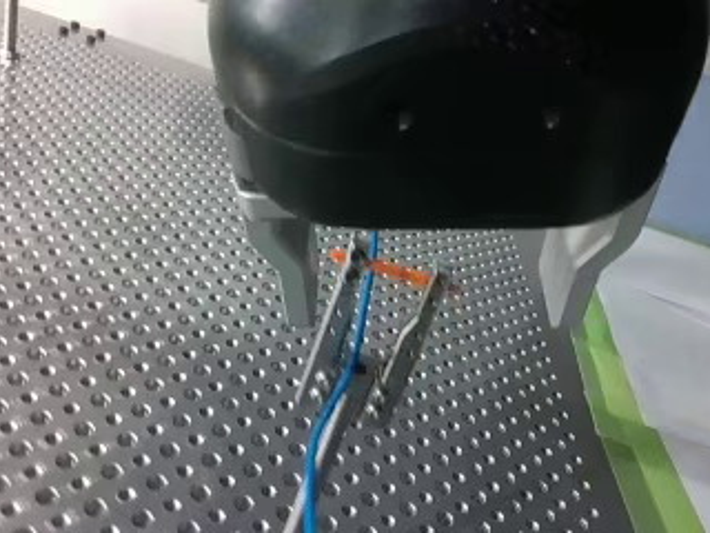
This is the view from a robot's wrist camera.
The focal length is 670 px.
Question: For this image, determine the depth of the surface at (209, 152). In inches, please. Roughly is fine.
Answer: 24 inches, roughly.

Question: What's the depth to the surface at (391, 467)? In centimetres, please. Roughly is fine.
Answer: Somewhere near 36 centimetres.

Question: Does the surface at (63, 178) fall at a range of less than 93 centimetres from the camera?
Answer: yes

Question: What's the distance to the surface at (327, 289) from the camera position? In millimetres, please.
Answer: 489 millimetres, roughly.

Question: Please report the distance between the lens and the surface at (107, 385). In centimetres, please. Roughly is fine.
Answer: It's about 35 centimetres away.

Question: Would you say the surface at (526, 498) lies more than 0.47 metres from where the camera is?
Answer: no

